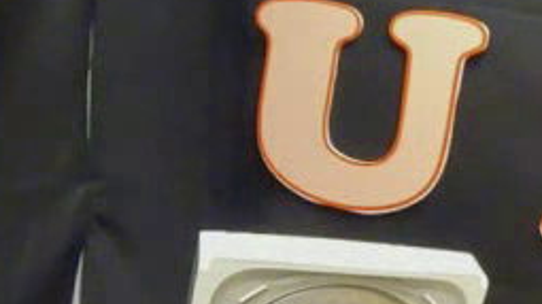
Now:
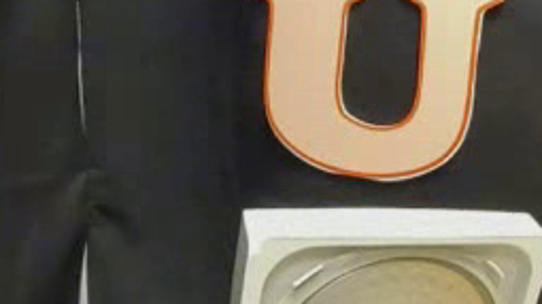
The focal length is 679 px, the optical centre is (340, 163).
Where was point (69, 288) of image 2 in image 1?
[63, 290]
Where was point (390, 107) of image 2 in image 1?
[372, 144]
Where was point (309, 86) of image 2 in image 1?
[298, 119]
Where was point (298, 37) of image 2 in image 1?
[291, 72]
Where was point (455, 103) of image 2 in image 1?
[433, 144]
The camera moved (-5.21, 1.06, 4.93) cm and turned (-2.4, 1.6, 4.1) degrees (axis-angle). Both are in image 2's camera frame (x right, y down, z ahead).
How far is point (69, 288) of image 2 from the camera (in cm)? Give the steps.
Same point in image 1: (63, 290)
Lens distortion: too large to triangulate
Estimated depth ≈ 96.9 cm
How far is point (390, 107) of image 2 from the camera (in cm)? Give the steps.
Same point in image 1: (372, 144)
Lens distortion: too large to triangulate
Estimated depth ≈ 87.8 cm
